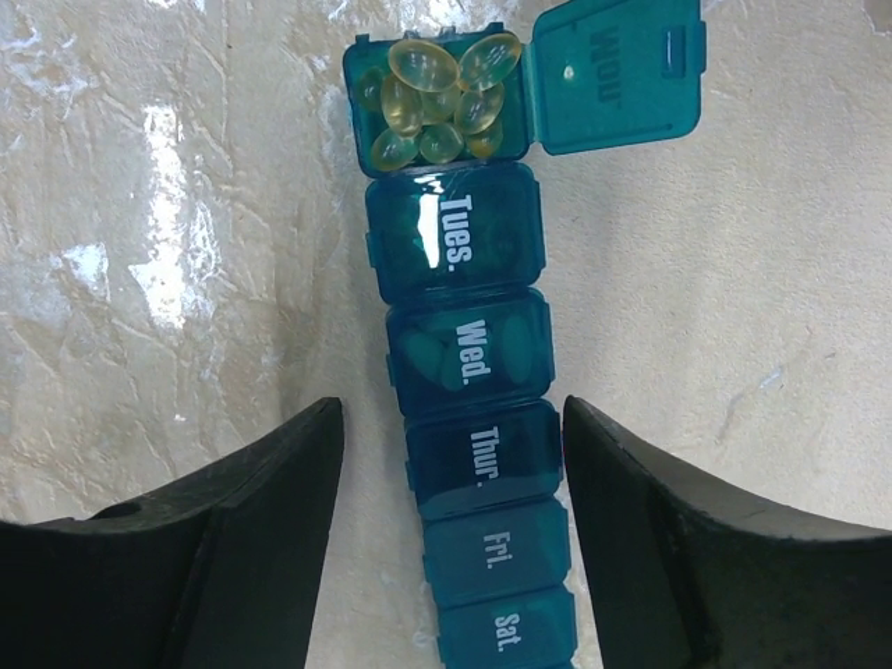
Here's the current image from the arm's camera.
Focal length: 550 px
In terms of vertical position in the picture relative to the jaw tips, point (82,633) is further down.
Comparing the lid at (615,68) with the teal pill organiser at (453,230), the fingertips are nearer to the teal pill organiser.
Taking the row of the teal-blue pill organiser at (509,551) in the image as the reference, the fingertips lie above it.
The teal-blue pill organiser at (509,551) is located 4.1 cm from the end effector's fingertips.
